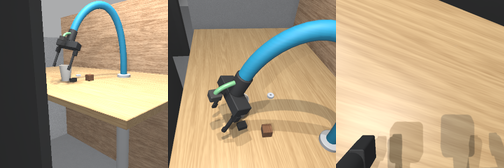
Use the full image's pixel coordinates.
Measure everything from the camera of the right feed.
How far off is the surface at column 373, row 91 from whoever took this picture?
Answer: 24.0 cm
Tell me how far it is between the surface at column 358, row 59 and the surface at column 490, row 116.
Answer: 17.3 cm
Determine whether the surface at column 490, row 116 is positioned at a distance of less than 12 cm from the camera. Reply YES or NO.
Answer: NO
